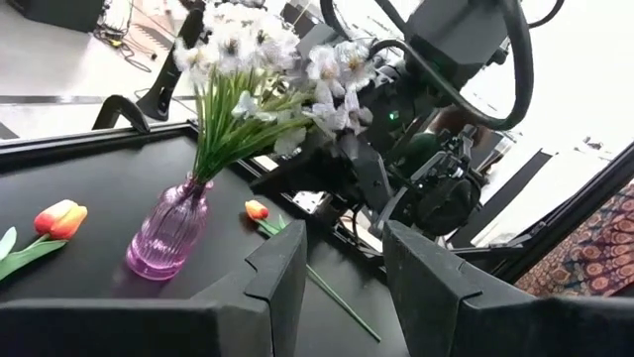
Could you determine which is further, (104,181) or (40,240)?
(104,181)

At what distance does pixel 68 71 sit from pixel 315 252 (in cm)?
292.5

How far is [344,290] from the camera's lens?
22.48 inches

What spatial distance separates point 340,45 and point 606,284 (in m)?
2.870

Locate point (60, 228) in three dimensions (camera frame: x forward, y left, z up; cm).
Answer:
(31.6, 25.7, -4.7)

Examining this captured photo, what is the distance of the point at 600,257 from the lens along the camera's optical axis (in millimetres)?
2311

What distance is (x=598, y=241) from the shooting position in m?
2.393

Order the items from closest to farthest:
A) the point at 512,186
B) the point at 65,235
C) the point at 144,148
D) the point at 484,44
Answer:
the point at 484,44 < the point at 65,235 < the point at 144,148 < the point at 512,186

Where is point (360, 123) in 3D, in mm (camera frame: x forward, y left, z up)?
(238, -30, 42)

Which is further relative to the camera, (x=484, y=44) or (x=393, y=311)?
(x=393, y=311)

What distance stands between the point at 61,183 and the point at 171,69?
244.0cm

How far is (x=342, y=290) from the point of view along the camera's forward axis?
22.39 inches

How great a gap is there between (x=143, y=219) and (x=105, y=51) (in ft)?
12.149

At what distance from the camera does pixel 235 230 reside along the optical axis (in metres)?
0.525

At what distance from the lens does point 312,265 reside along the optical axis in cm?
57.6

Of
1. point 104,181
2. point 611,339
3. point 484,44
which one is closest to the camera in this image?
point 611,339

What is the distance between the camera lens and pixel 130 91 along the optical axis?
113.73 inches

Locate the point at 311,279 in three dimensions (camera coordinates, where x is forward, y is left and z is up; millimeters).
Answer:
(539, 13, -165)

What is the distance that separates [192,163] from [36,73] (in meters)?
2.490

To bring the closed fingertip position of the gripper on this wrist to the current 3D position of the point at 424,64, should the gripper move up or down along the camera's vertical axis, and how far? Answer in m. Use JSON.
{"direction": "up", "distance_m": 0.106}

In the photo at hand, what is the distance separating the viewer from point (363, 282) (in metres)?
0.635

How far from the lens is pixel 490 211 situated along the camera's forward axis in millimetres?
3564

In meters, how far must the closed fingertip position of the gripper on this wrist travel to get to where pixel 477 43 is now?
0.176

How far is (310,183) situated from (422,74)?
0.419 feet

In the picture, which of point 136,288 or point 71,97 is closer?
point 136,288

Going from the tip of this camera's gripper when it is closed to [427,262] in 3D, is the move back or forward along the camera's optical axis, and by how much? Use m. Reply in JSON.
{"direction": "back", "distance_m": 0.036}

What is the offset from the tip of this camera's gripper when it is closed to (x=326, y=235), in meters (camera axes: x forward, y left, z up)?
(0.591, -0.006, -0.100)
